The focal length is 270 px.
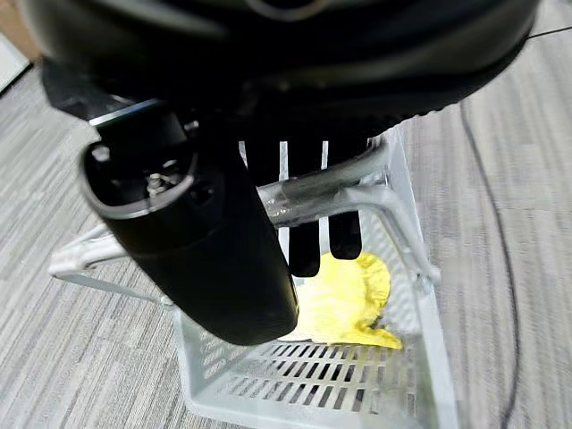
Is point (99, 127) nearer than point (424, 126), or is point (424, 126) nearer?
point (99, 127)

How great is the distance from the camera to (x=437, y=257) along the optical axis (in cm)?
62.0

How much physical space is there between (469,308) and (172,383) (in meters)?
0.717

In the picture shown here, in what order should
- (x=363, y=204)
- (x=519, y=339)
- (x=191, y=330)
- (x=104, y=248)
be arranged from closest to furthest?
(x=363, y=204) → (x=104, y=248) → (x=191, y=330) → (x=519, y=339)

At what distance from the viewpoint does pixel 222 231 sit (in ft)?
0.196

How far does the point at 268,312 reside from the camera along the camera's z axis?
81 millimetres

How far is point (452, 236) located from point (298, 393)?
1.785ft

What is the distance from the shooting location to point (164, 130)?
54 millimetres

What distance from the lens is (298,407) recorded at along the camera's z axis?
0.266 m

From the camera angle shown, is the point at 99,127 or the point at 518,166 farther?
the point at 518,166

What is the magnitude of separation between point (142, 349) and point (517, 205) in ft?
3.392

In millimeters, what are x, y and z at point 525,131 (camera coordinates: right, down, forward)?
(638, -242, 704)

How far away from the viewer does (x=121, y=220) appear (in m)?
0.055

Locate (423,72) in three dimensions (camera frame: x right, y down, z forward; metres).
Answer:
(0.025, -0.027, 0.048)

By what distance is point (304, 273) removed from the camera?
5.21 inches

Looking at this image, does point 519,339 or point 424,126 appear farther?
point 424,126

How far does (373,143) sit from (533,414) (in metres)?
0.642

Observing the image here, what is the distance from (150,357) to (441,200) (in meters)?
0.883

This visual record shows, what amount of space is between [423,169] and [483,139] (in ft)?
0.580

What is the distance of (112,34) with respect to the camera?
0.040 meters

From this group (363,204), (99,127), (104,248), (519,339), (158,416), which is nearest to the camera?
(99,127)

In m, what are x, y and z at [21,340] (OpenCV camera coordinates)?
(-0.934, 0.416, 0.936)

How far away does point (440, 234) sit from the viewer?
64.4 cm
